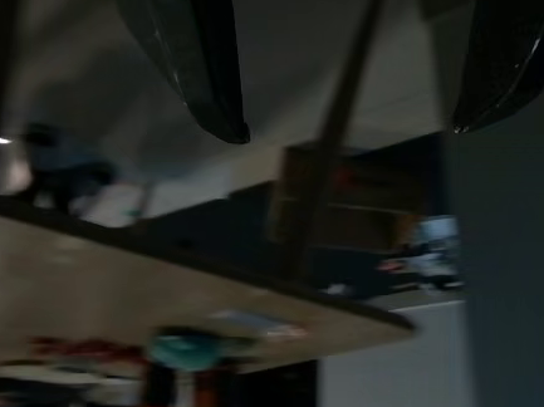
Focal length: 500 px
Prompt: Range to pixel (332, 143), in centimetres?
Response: 81.8 centimetres

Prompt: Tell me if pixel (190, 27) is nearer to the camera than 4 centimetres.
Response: no

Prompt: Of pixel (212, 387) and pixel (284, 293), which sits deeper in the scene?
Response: pixel (212, 387)

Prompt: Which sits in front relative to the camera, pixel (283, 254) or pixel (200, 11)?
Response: pixel (200, 11)

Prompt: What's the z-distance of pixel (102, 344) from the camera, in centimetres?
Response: 81.0 centimetres

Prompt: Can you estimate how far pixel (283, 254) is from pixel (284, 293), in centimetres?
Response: 19.3 centimetres

